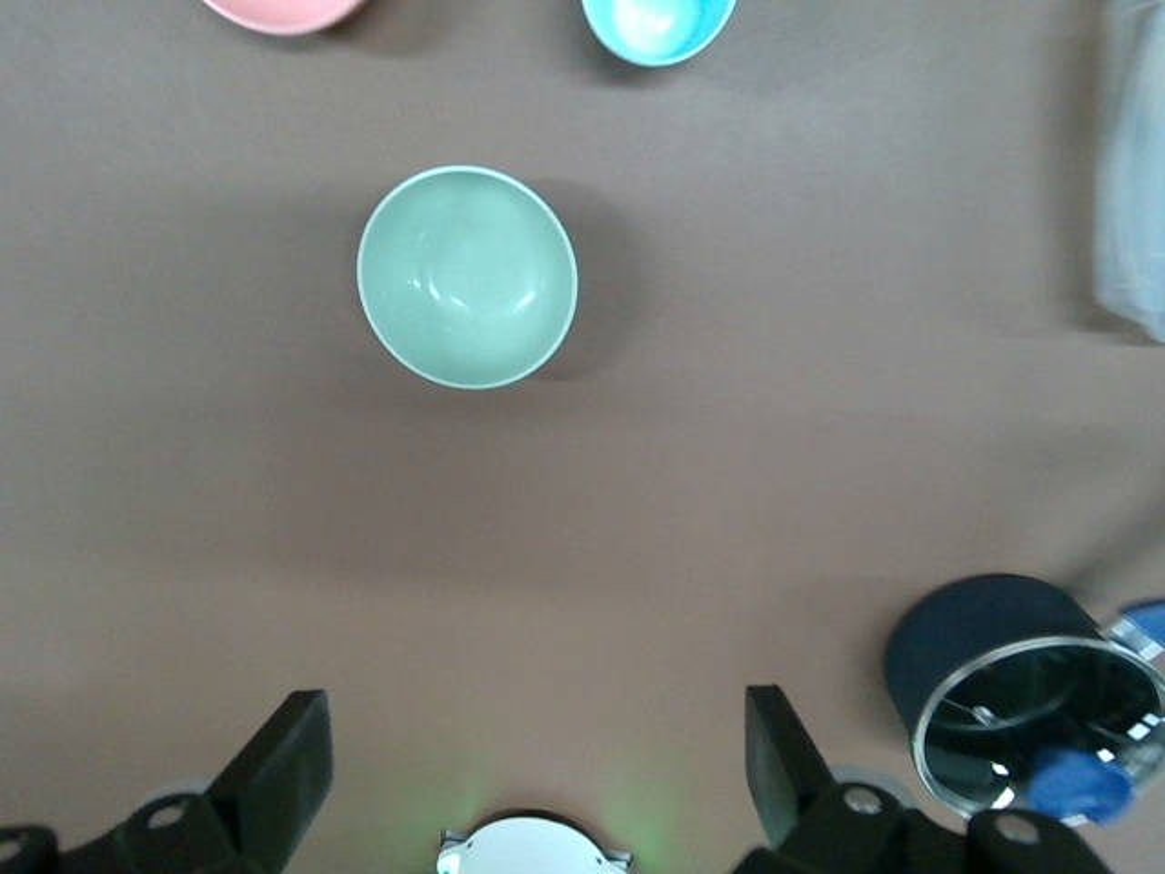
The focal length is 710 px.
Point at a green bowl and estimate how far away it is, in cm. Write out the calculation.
Pixel: (466, 272)
Endpoints: (387, 197), (548, 358)
Apparent size = √((548 - 387)² + (358 - 197)²) = 228 px
Real size ≈ 13.4 cm
Distance = focal length × real size / apparent size = 710 × 13.4 / 228 = 41.7 cm
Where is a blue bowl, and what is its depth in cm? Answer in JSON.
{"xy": [645, 31], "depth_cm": 40.9}
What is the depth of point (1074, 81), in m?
0.41
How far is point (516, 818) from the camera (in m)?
0.66
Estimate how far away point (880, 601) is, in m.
0.55
